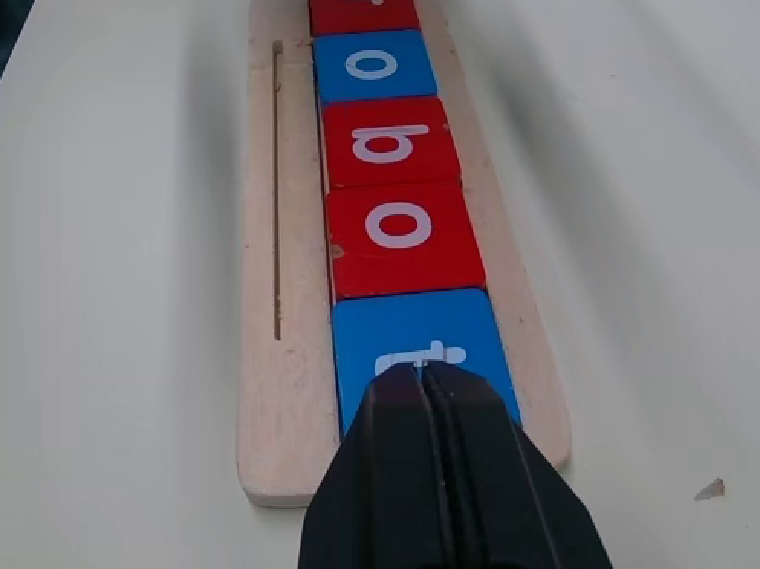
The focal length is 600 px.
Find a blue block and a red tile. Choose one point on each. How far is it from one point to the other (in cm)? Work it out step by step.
Blue block: pixel (360, 66), depth ≈ 16.4 cm
Red tile: pixel (401, 237), depth ≈ 13.1 cm
Gap in the image plane ≈ 5.3 cm
Depth gap = 16.4 - 13.1 = 3.3 cm
Total distance = √(gap in the image plane² + depth gap²) = √(5.3² + 3.3²) = 6.2 cm
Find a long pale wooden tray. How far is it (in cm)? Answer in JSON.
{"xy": [288, 395], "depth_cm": 12.1}
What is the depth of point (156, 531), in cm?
11.3
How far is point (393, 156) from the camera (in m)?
0.145
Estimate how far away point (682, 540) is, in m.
0.112
